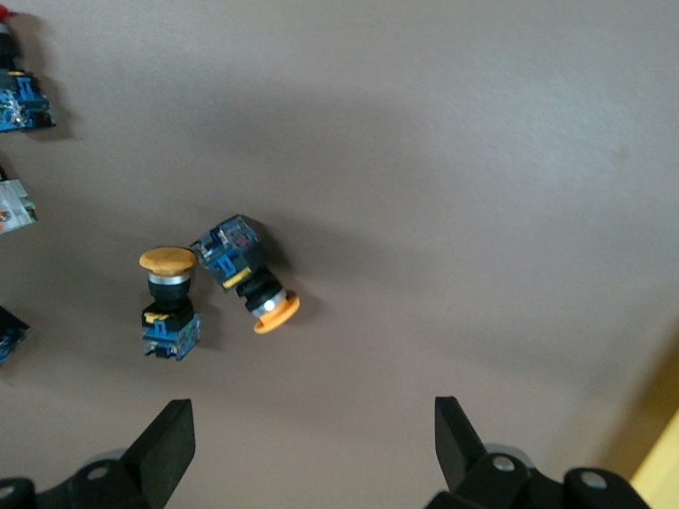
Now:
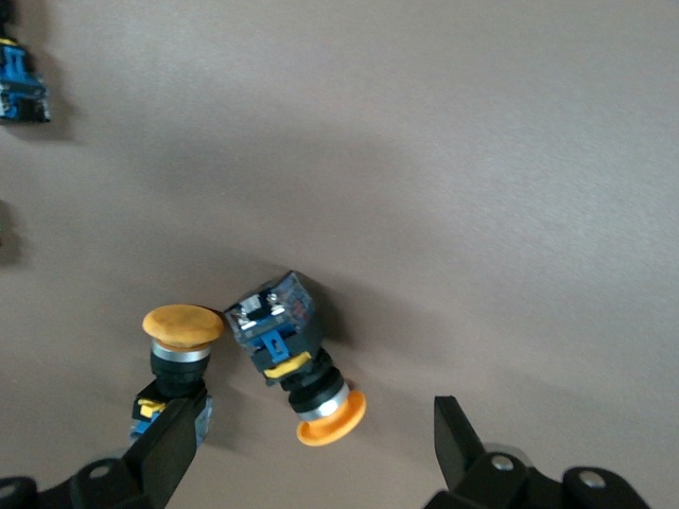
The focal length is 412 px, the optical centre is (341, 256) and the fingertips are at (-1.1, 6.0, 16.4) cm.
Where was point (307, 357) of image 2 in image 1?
[249, 271]
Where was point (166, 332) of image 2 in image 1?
[154, 264]
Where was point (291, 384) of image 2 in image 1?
[242, 291]
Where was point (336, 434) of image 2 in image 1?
[277, 321]
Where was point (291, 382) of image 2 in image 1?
[241, 289]
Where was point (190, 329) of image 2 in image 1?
[170, 261]
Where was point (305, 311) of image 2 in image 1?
[247, 241]
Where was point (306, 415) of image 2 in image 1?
[255, 311]
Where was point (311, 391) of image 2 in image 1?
[257, 295]
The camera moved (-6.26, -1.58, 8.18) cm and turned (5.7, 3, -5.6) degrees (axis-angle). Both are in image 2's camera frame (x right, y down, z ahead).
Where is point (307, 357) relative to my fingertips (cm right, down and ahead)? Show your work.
Same point in image 1: (249, 271)
Lens distortion: small
Without the rotation = (249, 271) rotated by (-5.7, -3, 5.6) degrees = (222, 302)
Disparity in x = 222 − 307 = -85 px
Pixels from centre = 222 − 341 = -119 px
Depth = (focal length × move right − pixels from centre × move ahead) ÷ disparity = (412 × (-6.26) − (-119) × 8.18) ÷ (-85) = (-2579.12 − (-973.42)) ÷ (-85) = -1605.7 ÷ (-85) = 18.9 cm
Right of the camera = (x − centre x) × depth ÷ focal length = (307 − 341) × 18.9 ÷ 412 = -1.6 cm
Down from the camera = (y − centre y) × depth ÷ focal length = (357 − 256) × 18.9 ÷ 412 = 4.6 cm
From the fingertips = (right, down, depth) − fingertips = (-1.6, 4.6, 18.9) − (-1.1, 6.0, 16.4) = (-0.5, -1.4, 2.5) cm
Would the fingertips close on that exact spot? no
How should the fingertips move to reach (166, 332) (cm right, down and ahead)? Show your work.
Same point in image 1: (154, 264)
Lens distortion: small
Without the rotation = (154, 264) rotated by (-5.7, -3, 5.6) degrees = (124, 286)
Disparity in y = 286 − 332 = -46 px
Pixels from centre = 286 − 256 = 30 px
Depth = (focal length × move down − pixels from centre × move ahead) ÷ disparity = (412 × (-1.58) − 30 × 8.18) ÷ (-46) = (-650.96 − 245.4) ÷ (-46) = -896.36 ÷ (-46) = 19.5 cm
Right of the camera = (x − centre x) × depth ÷ focal length = (166 − 341) × 19.5 ÷ 412 = -8.3 cm
Down from the camera = (y − centre y) × depth ÷ focal length = (332 − 256) × 19.5 ÷ 412 = 3.6 cm
From the fingertips = (right, down, depth) − fingertips = (-8.3, 3.6, 19.5) − (-1.1, 6.0, 16.4) = (-7.2, -2.4, 3.1) cm
Would the fingertips close on that exact spot? no
